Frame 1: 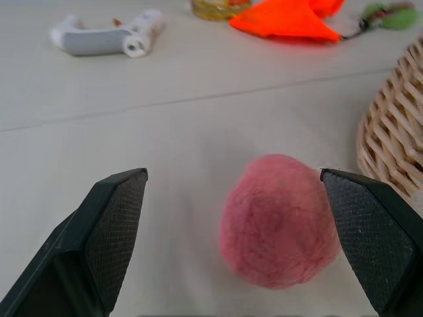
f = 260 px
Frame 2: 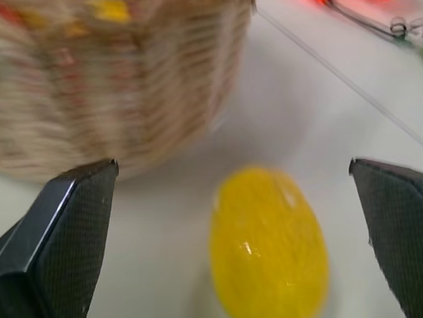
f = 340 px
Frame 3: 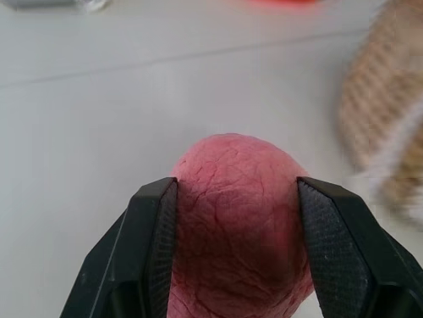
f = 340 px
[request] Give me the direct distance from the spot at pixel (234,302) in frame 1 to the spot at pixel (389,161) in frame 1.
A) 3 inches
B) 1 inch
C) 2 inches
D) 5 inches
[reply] D
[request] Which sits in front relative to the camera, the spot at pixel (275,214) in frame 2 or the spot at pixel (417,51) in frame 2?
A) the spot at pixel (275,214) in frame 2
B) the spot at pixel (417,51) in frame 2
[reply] A
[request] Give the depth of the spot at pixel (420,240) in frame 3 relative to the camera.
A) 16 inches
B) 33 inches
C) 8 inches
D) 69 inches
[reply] C
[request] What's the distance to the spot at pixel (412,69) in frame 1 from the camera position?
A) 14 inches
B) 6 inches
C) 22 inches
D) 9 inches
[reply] B
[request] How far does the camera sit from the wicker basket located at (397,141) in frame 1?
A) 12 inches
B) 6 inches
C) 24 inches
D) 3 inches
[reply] B
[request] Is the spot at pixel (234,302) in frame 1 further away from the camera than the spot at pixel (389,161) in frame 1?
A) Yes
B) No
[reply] B
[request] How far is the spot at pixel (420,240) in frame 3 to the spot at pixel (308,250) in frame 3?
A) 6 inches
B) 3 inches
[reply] A
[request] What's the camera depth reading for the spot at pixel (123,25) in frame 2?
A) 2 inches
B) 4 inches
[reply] B
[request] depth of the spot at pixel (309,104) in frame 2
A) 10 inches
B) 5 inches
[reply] A
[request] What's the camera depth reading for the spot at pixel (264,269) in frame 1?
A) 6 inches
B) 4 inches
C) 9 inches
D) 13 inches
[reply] B
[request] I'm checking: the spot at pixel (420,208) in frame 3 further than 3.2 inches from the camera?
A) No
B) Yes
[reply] B
